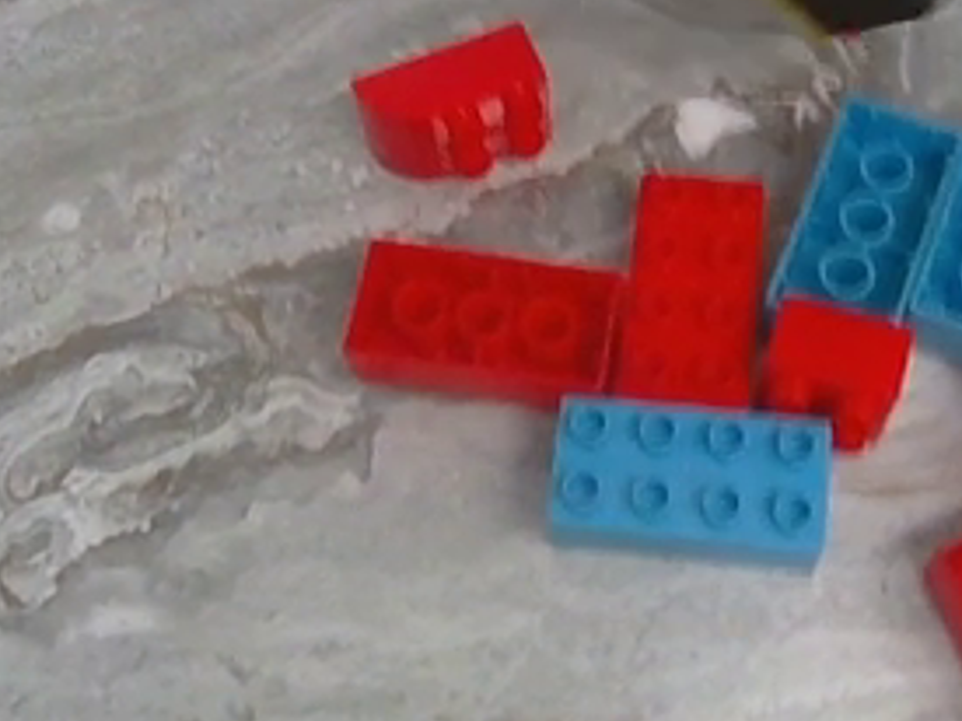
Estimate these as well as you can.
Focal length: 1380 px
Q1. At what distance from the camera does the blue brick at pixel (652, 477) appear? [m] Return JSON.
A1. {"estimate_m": 0.316}

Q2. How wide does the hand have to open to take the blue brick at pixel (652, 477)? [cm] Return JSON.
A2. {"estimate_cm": 3.4}

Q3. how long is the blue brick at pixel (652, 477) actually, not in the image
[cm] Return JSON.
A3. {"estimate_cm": 6.4}

